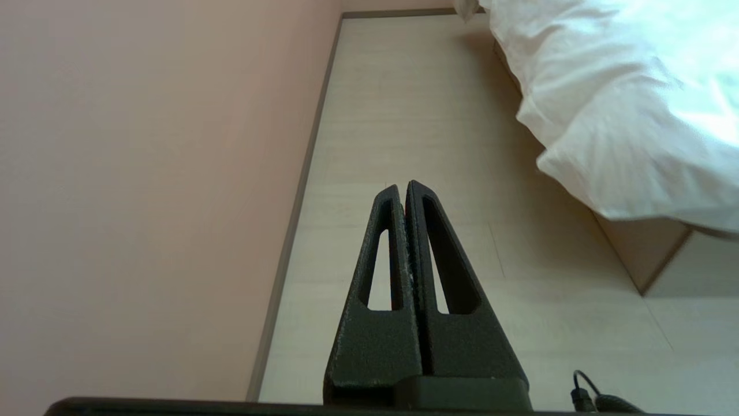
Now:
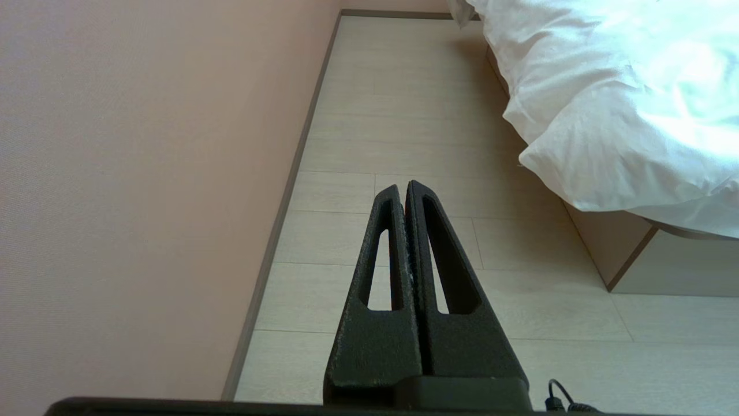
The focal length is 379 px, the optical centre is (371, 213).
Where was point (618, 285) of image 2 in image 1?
[651, 290]
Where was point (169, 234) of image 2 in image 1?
[169, 275]
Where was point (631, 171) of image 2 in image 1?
[665, 175]
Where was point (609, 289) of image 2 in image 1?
[643, 294]
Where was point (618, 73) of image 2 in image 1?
[643, 66]
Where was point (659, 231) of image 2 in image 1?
[695, 232]
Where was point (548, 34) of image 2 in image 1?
[561, 27]
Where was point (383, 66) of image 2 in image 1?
[388, 68]
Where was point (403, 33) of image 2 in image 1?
[408, 32]
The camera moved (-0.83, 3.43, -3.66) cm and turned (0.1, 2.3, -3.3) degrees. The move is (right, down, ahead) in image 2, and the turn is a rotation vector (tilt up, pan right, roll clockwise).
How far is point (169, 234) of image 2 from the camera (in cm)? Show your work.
Same point in image 1: (169, 275)
Lens distortion: small
Corrected for the turn = (169, 275) rotated by (-0.1, -2.3, 3.3) degrees = (146, 265)
Disparity in y = 265 - 234 = 31 px
Pixels from centre = 265 - 213 = 52 px
Depth = (focal length × move down - pixels from centre × move ahead) / disparity = (379 × 3.43 - 52 × (-3.66)) / 31 = (1299.97 - (-190.32)) / 31 = 1490.29 / 31 = 48.1 cm
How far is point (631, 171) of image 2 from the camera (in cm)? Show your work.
Same point in image 1: (665, 175)
Lens distortion: small
Corrected for the turn = (665, 175) rotated by (-0.1, -2.3, 3.3) degrees = (643, 193)
Disparity in y = 193 - 171 = 22 px
Pixels from centre = 193 - 213 = -20 px
Depth = (focal length × move down - pixels from centre × move ahead) / disparity = (379 × 3.43 - (-20) × (-3.66)) / 22 = (1299.97 - 73.2) / 22 = 1226.77 / 22 = 55.8 cm
